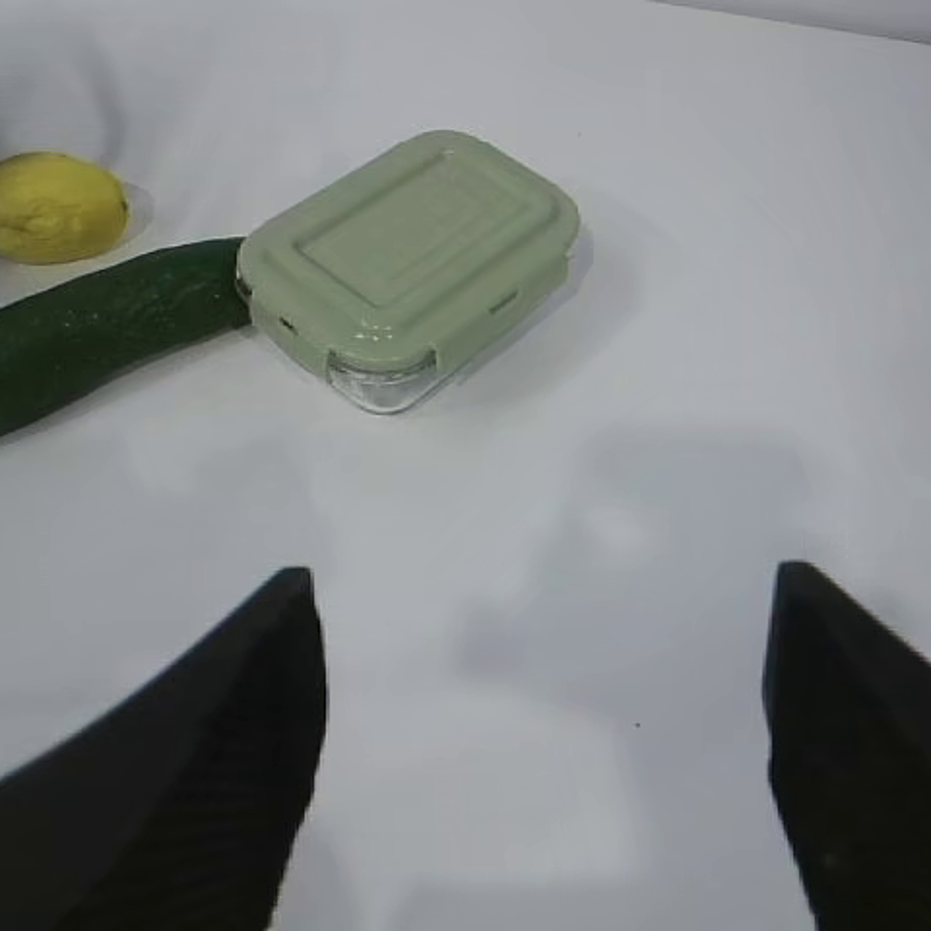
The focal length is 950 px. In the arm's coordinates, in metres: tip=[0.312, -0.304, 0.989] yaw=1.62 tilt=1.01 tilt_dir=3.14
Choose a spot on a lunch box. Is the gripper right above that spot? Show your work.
Lunch box: pixel (412, 262)
Where the gripper would land: (480, 898)
Offset right in the picture ≈ -0.035 m
Offset up in the picture ≈ 0.234 m
Picture right, in the arm's axes = (cos(yaw), sin(yaw)) = (cos(1.62), sin(1.62)) = (-0.049, 0.999)
Picture up, in the arm's axes = (-sin(yaw), cos(yaw)) = (-0.999, -0.049)
Move = offset right * picture right + offset up * picture up = -0.035 * (-0.049, 0.999) + 0.234 * (-0.999, -0.049) = (-0.232, -0.046) m
New position = tip + move = (0.312, -0.304) + (-0.232, -0.046) = (0.080, -0.350) m
Length of the move = sqrt((-0.232)^2 + (-0.046)^2) = 0.237 m
Lined up (within 0.02 m)? 0.237 >= 0.02, so no
